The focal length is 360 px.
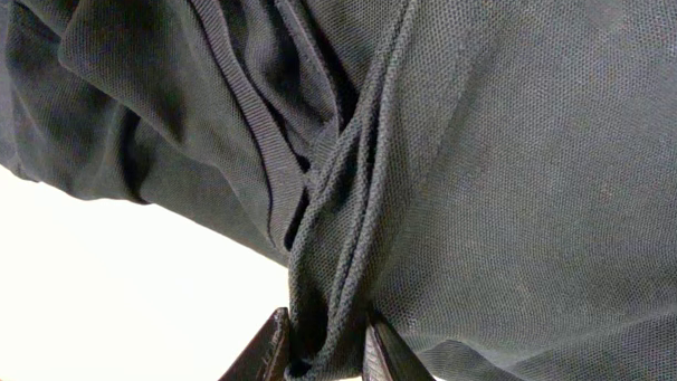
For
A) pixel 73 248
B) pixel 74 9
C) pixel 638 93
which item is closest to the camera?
pixel 638 93

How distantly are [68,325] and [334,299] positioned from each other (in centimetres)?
21.0

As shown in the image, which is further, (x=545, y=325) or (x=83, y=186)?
(x=83, y=186)

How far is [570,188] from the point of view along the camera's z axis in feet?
0.36

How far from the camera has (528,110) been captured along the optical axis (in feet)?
0.34

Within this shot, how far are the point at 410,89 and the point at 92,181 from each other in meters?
0.15

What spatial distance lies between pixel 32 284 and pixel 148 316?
3.27 inches

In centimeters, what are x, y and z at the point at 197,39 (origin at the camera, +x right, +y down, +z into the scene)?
(-4.9, -5.3, 12.5)

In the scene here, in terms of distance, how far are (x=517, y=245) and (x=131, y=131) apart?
15.9 cm

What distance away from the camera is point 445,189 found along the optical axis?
11.1 centimetres

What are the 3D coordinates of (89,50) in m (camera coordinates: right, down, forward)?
(-0.086, -0.048, 0.123)

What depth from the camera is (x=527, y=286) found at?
11.9cm

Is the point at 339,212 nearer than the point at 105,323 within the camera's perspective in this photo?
Yes

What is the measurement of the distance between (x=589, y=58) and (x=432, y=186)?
0.176 feet

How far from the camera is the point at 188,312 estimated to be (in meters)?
0.19

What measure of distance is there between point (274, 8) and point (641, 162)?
4.75 inches

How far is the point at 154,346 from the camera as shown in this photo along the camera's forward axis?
20.4 cm

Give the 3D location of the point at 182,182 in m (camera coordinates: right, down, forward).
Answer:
(-0.069, -0.003, 0.159)

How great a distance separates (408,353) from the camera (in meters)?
0.07

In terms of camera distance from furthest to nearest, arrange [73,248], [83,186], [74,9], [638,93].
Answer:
[73,248], [83,186], [74,9], [638,93]

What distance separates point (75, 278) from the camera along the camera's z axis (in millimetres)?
208

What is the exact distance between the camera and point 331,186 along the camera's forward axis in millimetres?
101

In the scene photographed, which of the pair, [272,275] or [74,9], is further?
[272,275]
